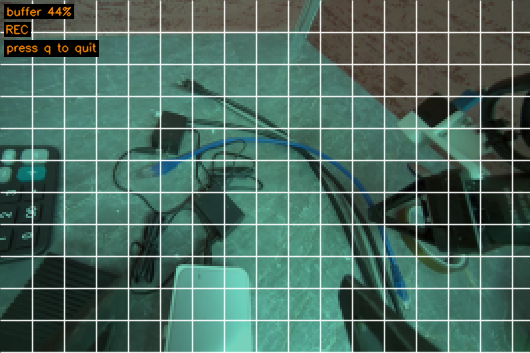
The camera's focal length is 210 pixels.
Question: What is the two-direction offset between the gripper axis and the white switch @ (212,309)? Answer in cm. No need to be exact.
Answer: left: 2; down: 10

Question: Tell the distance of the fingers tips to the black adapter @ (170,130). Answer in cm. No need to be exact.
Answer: 23

